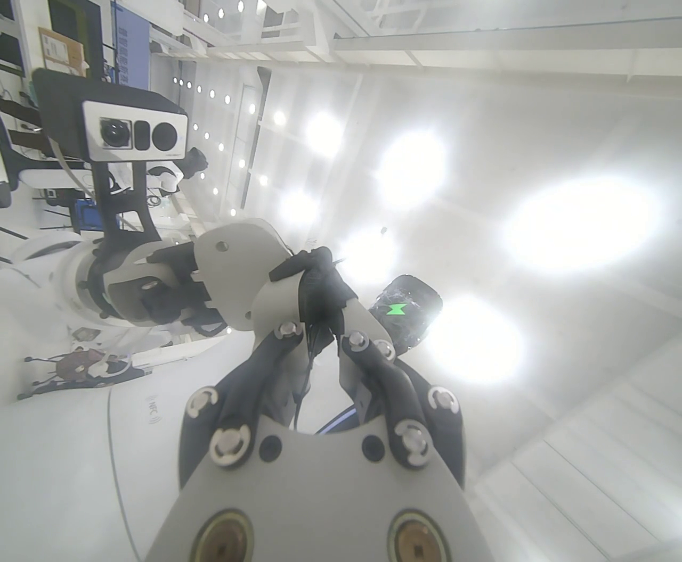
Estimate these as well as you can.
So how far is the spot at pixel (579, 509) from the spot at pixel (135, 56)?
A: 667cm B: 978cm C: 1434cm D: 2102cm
B
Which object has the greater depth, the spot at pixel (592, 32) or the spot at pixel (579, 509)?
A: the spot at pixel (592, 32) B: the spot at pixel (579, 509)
B
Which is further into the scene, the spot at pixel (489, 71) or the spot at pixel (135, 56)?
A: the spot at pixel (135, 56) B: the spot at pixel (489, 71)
A
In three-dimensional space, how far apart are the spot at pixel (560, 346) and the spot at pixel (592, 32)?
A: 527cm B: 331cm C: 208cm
B
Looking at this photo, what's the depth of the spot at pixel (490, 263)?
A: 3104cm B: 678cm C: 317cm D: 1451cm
C
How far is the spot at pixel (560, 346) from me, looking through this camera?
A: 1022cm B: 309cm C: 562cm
B
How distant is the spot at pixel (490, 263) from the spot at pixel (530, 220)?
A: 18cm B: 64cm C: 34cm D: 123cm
B
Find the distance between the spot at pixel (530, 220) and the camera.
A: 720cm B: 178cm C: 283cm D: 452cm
C
